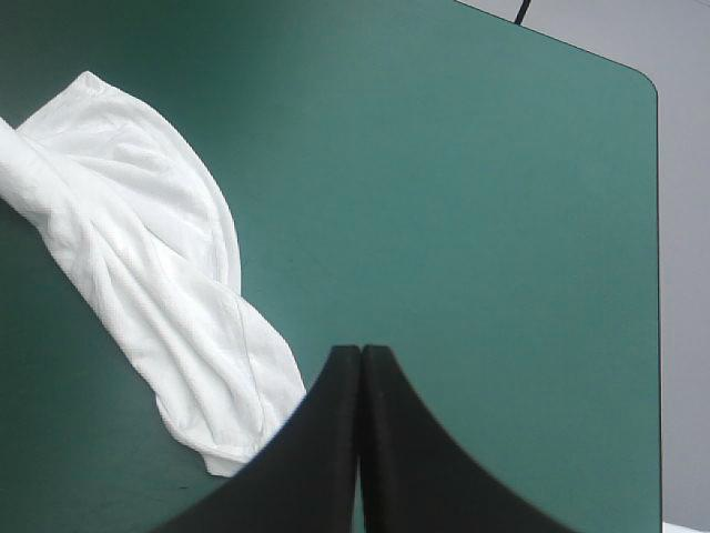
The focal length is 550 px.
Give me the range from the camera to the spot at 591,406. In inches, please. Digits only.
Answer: 17.9
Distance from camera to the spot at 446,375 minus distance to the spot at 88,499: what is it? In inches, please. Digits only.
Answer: 3.5
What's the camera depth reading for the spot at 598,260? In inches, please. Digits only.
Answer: 20.6
